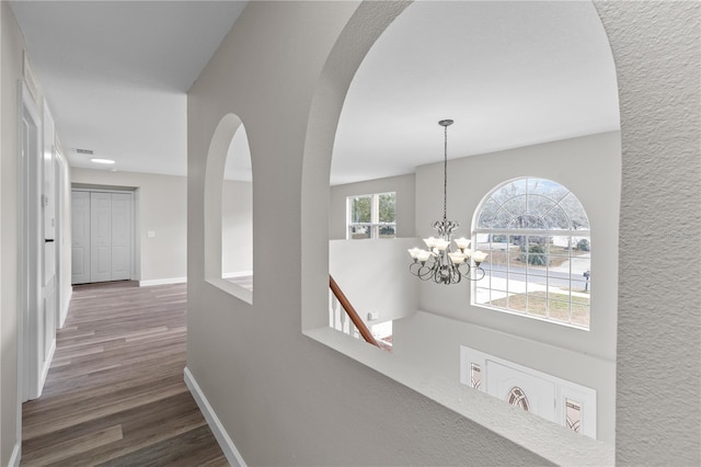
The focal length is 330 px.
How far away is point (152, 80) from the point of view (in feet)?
8.57

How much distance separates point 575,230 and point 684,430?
448 centimetres

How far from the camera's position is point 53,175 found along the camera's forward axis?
342 cm

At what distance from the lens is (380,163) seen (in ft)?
18.6

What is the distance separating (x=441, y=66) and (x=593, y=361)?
3.85m

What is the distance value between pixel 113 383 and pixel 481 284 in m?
4.73

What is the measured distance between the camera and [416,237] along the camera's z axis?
600 centimetres

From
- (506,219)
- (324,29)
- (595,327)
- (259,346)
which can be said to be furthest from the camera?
(506,219)

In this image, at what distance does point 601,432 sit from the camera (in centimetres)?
390

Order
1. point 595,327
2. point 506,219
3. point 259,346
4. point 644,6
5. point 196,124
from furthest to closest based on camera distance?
point 506,219
point 595,327
point 196,124
point 259,346
point 644,6

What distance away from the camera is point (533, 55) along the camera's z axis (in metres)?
2.09

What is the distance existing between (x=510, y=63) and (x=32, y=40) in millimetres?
3027

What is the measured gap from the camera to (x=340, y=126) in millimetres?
3611

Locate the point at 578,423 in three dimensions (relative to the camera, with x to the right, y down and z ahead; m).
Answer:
(2.77, 2.30, 4.05)

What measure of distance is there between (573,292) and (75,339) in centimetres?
603

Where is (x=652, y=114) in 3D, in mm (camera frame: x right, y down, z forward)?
(413, -163, 457)

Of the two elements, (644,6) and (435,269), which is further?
(435,269)

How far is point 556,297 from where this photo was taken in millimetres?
4445

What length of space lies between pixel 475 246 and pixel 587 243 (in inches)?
58.4

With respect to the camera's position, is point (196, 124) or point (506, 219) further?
point (506, 219)

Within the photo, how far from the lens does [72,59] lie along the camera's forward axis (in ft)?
7.59

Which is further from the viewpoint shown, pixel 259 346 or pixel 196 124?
pixel 196 124

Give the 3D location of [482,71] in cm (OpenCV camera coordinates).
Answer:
(92, -112, 232)
